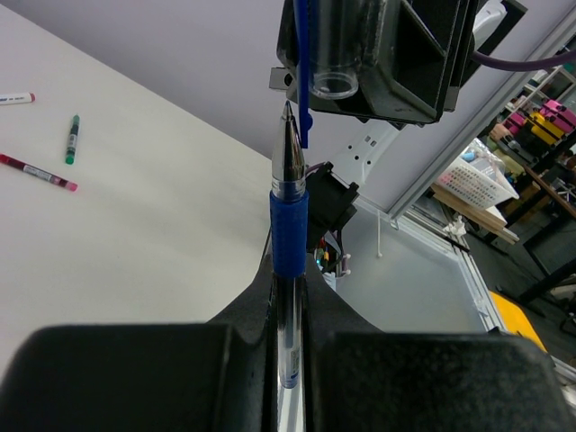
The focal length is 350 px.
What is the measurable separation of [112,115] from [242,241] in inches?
12.52

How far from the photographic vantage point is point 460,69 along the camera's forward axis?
0.458ft

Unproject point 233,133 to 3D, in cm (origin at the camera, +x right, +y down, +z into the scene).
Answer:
(-14.0, -19.8, 83.1)

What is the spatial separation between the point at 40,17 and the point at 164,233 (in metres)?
0.625

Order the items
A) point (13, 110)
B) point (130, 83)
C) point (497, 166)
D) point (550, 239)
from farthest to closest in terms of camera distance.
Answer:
point (550, 239), point (497, 166), point (130, 83), point (13, 110)

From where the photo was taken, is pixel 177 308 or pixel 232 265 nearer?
pixel 177 308

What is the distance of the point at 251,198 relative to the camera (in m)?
0.635

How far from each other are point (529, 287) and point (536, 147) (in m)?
2.113

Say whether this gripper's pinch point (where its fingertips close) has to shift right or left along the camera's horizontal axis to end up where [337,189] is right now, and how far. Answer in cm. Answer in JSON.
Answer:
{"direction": "right", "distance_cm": 6.5}

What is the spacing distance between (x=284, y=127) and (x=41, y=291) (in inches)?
14.14

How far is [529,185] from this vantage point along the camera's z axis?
4.087 meters

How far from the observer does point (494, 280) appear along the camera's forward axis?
3.213 m

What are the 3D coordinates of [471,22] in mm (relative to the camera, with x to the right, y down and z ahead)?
(69, -76, 136)

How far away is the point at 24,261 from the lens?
346mm

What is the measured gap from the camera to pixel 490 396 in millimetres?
31

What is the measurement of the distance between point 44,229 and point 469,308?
0.786 m

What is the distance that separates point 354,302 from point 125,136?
1.517ft

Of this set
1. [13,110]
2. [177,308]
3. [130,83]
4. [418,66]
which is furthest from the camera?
[130,83]

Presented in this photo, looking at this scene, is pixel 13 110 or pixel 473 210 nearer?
pixel 13 110

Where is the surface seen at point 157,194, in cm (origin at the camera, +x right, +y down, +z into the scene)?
(-19.9, -3.3, 51.4)

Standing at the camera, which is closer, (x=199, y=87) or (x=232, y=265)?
(x=232, y=265)

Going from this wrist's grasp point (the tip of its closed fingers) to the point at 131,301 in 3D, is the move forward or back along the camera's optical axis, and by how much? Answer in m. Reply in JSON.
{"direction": "forward", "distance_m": 0.227}

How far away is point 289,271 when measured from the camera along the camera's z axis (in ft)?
0.351

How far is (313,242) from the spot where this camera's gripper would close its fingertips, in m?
0.401

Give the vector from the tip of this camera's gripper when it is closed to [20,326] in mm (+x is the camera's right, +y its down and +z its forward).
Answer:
(-237, 76, 155)

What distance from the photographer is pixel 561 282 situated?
3.212 metres

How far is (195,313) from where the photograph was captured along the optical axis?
1.332ft
